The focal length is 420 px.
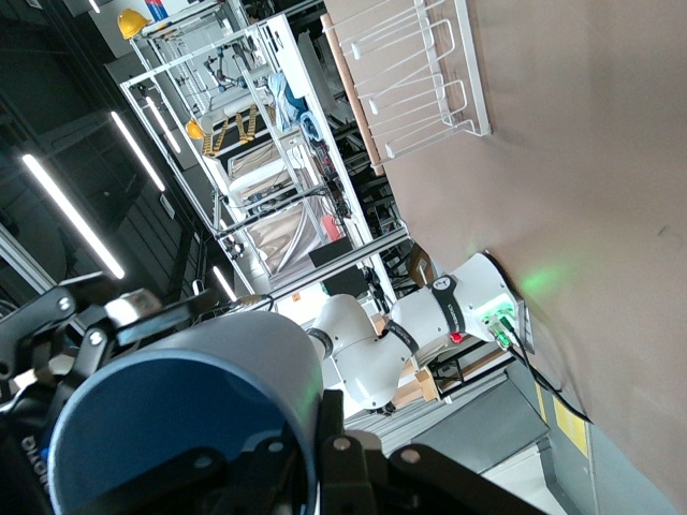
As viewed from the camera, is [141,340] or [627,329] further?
[627,329]

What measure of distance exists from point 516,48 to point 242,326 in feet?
1.721

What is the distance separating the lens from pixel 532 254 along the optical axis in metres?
0.721

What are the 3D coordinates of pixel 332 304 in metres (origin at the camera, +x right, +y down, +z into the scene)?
(-0.030, 0.097, 0.899)

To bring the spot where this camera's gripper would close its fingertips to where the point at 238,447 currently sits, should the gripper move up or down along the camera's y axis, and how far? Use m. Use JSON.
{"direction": "down", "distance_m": 0.028}

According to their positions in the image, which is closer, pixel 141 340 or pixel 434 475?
pixel 434 475

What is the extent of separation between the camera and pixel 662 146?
1.253 feet

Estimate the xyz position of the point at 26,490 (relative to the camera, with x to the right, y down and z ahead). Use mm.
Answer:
(-176, 128, 228)

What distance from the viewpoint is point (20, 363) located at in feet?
0.782

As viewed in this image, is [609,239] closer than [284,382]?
No

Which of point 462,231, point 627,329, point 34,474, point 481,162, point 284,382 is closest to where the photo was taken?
point 284,382

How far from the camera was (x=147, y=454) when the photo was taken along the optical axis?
0.160 metres

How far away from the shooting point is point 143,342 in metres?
0.236

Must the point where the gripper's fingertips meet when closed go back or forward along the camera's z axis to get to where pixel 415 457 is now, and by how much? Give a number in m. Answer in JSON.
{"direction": "back", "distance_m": 0.056}

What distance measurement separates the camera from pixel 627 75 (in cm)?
38.4

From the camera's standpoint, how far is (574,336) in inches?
28.05

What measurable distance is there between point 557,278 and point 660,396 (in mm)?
211

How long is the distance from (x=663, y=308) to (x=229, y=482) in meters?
0.542

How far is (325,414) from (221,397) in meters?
0.083

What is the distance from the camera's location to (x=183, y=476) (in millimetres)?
102

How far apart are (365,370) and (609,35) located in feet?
2.173

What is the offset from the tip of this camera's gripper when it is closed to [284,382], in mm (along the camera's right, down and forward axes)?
(-8, -23, -40)

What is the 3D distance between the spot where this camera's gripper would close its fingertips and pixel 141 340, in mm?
129

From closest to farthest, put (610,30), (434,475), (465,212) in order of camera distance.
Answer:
1. (434,475)
2. (610,30)
3. (465,212)

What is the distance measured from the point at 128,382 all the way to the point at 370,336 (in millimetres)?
751

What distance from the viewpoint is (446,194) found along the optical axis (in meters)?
1.010

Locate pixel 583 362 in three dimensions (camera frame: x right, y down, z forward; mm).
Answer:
(418, 181, 726)
